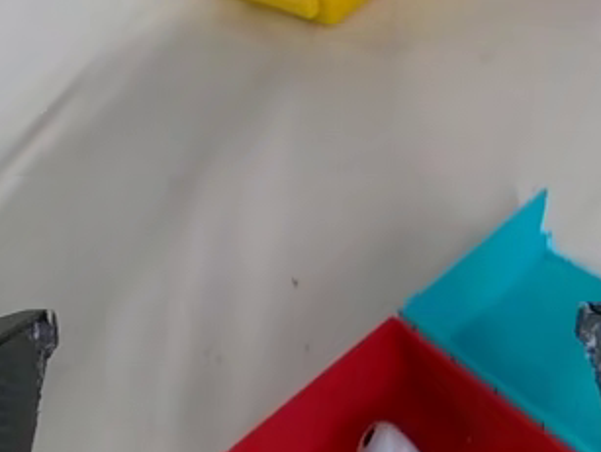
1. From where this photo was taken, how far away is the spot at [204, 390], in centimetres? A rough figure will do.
28 cm
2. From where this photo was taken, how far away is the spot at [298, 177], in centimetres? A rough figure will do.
35 cm
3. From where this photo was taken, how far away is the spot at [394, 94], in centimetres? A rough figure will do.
39 cm
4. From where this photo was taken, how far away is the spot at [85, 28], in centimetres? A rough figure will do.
48 cm
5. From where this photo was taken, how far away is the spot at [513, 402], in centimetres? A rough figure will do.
22 cm
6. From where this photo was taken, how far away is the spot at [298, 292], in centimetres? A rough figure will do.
31 cm
